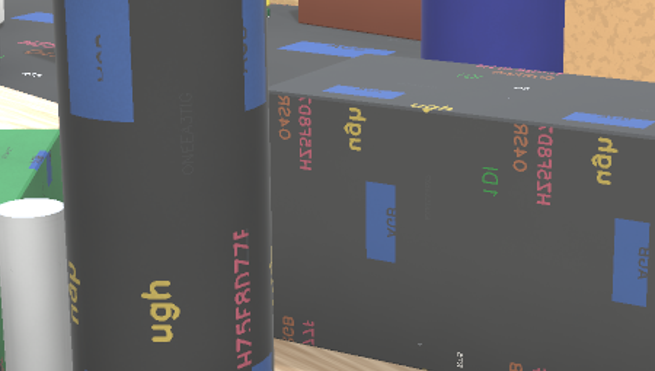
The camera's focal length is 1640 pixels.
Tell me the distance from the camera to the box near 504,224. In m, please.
0.450 meters
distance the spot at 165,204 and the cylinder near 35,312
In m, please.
0.060 meters
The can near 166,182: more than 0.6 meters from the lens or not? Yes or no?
no
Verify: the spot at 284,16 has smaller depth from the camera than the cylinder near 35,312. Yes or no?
no
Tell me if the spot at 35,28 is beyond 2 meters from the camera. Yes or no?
no
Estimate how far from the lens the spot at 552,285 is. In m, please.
0.447 meters
